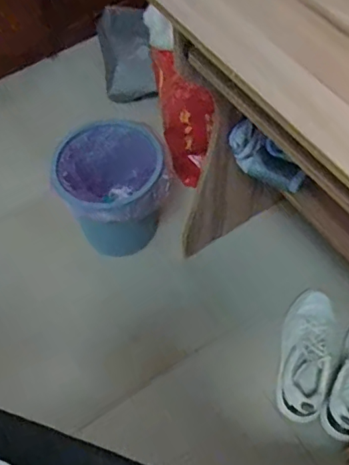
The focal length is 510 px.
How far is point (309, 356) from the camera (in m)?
1.054
